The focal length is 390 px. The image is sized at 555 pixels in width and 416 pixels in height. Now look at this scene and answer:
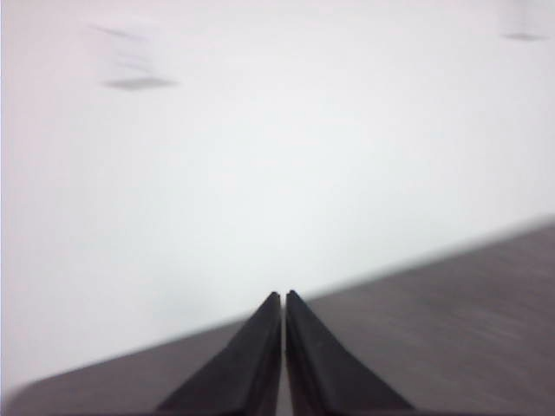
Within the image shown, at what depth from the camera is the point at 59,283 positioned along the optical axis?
643 mm

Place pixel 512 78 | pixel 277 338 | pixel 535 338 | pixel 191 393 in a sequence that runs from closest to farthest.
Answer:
pixel 191 393, pixel 277 338, pixel 535 338, pixel 512 78

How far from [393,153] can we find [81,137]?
0.58m

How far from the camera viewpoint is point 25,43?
0.54m

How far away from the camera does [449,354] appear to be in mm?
645

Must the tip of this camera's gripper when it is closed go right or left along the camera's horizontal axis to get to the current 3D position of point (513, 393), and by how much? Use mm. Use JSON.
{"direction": "right", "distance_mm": 323}

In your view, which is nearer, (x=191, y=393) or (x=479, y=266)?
(x=191, y=393)

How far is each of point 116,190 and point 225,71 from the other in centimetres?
26.4

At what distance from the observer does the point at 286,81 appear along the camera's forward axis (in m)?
0.70

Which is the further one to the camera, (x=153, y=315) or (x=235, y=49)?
(x=153, y=315)

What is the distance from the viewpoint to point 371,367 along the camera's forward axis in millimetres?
634

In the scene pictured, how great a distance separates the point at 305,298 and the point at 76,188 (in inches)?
19.17

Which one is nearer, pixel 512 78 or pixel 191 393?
pixel 191 393

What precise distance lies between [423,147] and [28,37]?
726 mm

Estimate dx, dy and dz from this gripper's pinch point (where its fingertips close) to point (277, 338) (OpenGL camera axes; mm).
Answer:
(-3, -5, 18)

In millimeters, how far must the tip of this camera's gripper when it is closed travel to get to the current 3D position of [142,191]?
582

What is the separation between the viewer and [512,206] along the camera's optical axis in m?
0.98

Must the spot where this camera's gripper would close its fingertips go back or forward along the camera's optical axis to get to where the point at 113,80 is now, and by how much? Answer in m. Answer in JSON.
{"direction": "forward", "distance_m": 0.471}

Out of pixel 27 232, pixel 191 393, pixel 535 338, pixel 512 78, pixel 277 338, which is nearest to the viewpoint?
pixel 191 393

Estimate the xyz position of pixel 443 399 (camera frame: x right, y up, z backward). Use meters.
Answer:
(0.227, -0.271, -0.562)

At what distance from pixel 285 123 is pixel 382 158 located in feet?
0.76

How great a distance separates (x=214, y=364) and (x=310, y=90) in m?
0.69

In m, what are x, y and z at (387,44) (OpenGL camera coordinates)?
(0.196, 0.311, -0.750)

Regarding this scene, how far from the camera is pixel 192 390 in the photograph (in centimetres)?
7.3

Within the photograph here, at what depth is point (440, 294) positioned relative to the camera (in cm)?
80.8

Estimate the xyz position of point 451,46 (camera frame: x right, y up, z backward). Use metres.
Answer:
(0.340, 0.331, -0.806)

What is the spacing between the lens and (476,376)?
595mm
